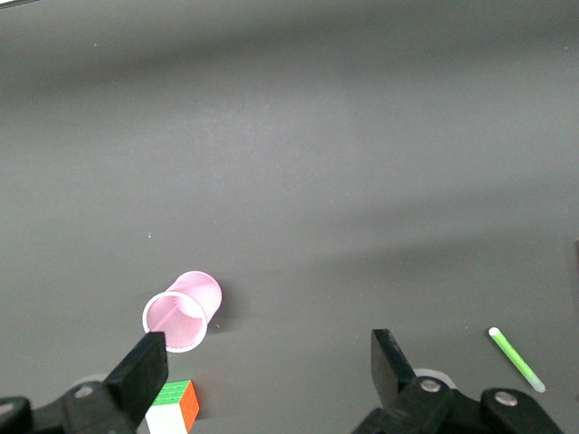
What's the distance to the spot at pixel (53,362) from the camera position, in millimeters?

I'd say 624 mm.

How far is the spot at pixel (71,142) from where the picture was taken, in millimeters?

Around 545 mm.

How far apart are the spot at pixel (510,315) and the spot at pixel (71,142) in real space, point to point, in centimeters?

It comes to 73.8 cm.

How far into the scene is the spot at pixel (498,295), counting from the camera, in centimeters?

That's 53.8 cm.

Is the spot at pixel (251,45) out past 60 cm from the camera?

no

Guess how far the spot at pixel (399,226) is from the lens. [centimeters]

I'd estimate 53.1 cm.

